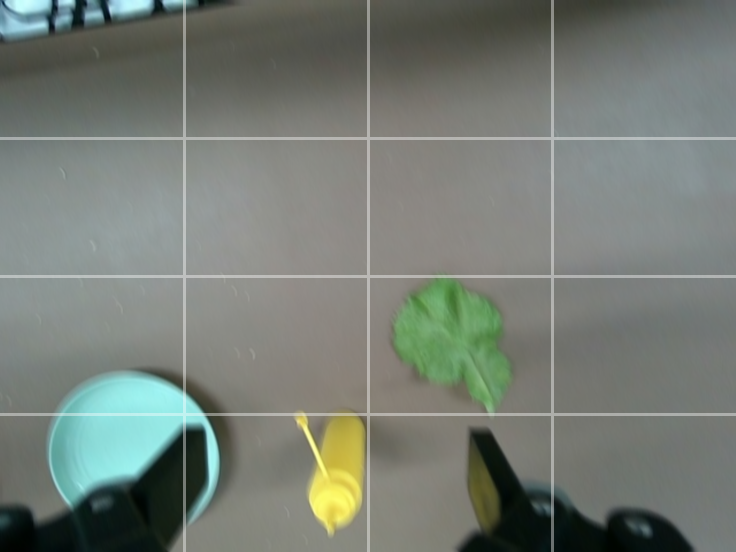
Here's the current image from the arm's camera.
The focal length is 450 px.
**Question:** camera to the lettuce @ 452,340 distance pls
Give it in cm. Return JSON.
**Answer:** {"result_cm": 50.8}

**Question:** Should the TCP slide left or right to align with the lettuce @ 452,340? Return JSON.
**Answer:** {"result": "right"}

